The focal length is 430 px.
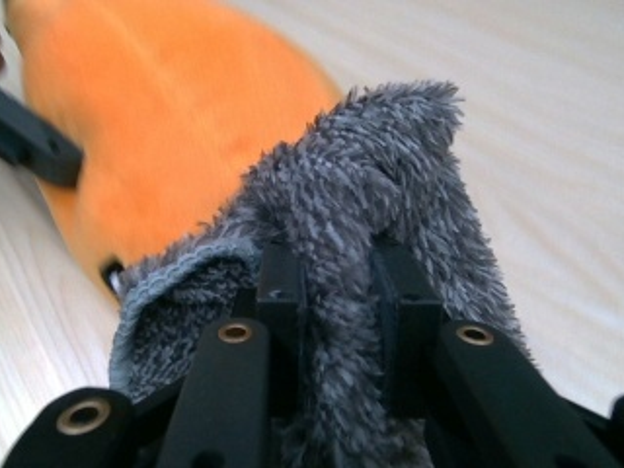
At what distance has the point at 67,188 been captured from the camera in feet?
0.484

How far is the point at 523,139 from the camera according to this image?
254 millimetres

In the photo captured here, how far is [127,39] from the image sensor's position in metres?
0.140

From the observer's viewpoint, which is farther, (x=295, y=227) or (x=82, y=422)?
(x=295, y=227)

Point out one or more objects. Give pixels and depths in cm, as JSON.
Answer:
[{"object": "cloth", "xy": [373, 186], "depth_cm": 9.0}, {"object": "toy", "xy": [158, 108], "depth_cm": 13.9}]

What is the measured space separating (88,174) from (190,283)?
0.074 metres

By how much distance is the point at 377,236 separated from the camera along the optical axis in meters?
0.093

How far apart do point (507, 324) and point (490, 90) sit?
223 mm

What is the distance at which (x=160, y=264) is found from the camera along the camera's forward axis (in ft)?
0.311

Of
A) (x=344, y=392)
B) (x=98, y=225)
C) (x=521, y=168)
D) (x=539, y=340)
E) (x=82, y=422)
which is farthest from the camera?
(x=521, y=168)

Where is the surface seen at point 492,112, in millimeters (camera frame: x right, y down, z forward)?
(112, -76, 270)

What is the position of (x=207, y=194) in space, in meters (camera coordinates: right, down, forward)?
(-0.029, -0.011, 0.116)

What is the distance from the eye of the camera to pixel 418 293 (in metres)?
0.074

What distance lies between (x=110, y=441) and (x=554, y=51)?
0.360 m

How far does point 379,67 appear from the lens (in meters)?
0.299

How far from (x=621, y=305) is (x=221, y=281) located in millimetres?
183

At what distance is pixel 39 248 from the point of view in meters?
0.206

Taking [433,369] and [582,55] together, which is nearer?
[433,369]
